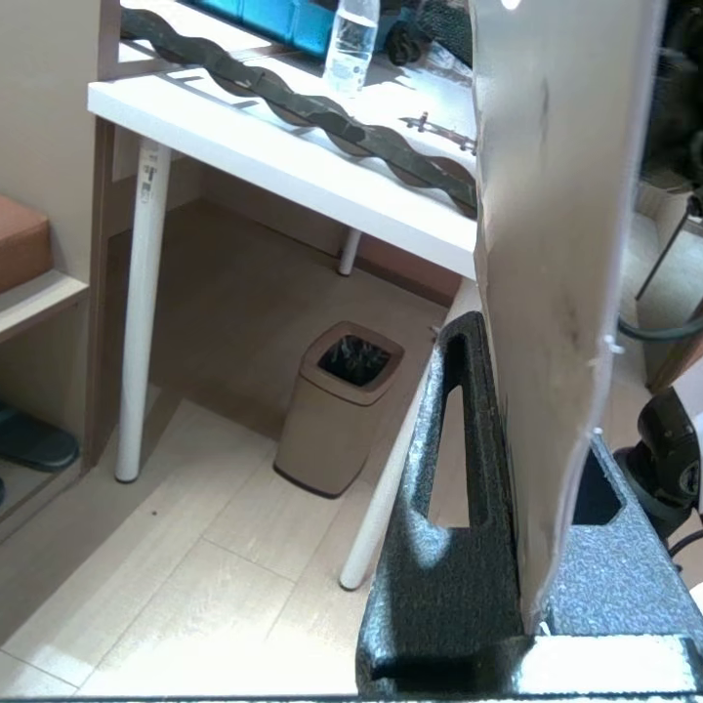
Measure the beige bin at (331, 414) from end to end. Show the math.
Physical span ~ 35.0 cm
Edges: (306, 488), (363, 327)
Apparent span = sqrt((363 - 306)**2 + (488 - 327)**2) = 171 px
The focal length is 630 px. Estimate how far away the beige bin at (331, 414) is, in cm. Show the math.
Depth = focal length * physical span / apparent span = 630 * 35.0 / 171 = 128.9 cm
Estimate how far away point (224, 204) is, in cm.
209.1
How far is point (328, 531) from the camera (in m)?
1.241
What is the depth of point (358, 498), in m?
1.333
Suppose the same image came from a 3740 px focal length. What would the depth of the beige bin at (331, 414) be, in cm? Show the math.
Depth = focal length * physical span / apparent span = 3740 * 35.0 / 171 = 765.5 cm
